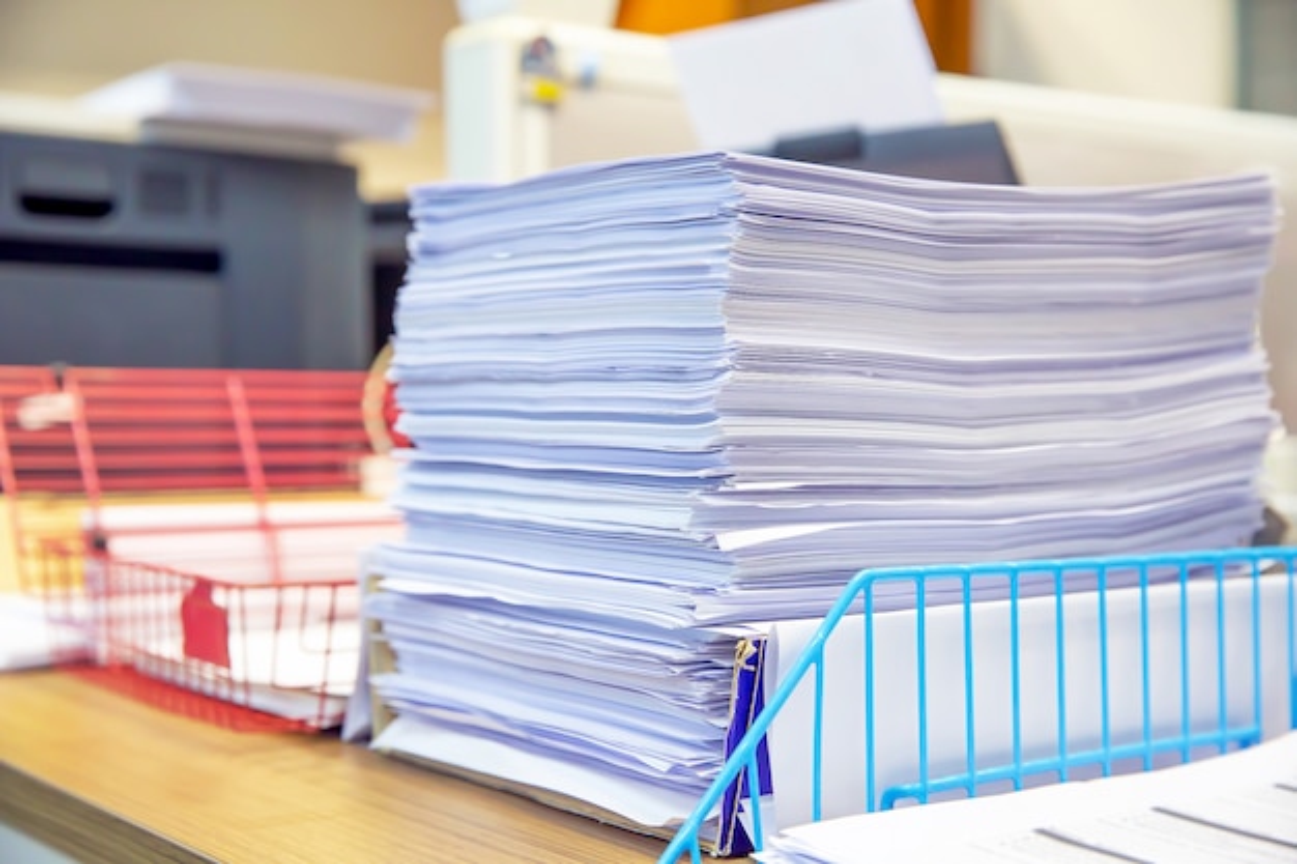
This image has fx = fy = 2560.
To fit around the stacked printout document seen at 775,427, the fingers should spread 0.2 meters.
Between the stacked printout document seen at 775,427 and the black machine slot seen at 65,206, the distance is 1.1 meters.
